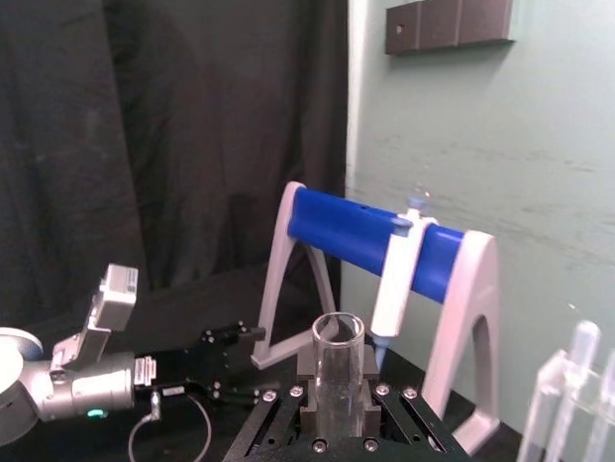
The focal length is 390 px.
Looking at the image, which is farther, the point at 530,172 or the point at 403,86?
the point at 403,86

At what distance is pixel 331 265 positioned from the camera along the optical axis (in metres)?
1.127

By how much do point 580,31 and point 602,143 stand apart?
0.171 m

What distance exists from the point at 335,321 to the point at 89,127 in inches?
27.63

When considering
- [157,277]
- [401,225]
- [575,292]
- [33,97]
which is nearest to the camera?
[401,225]

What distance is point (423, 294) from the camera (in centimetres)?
38.6

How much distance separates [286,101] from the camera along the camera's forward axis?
86.6 cm

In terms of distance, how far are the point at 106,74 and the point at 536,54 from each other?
724 millimetres

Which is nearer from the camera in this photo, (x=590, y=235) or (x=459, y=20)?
(x=590, y=235)

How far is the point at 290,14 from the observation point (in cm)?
80.8

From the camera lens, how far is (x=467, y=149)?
0.769 m

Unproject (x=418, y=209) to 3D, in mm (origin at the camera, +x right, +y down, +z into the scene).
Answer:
(106, -20, 371)

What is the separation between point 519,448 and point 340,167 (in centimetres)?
70.9

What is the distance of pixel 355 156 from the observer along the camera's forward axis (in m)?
1.024

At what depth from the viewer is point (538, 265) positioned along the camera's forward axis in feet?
2.321

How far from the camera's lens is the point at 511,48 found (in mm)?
663

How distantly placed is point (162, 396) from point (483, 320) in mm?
337

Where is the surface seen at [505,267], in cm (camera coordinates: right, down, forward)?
(38.7, 7.1, 76.0)

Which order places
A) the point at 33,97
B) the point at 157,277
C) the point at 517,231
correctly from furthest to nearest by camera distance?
the point at 157,277 > the point at 517,231 > the point at 33,97

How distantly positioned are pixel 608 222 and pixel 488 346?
0.368m

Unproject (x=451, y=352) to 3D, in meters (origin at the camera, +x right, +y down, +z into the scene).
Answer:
(0.130, 0.110, 0.352)

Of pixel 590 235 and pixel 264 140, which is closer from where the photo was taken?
pixel 590 235

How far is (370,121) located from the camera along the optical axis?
95.5 cm
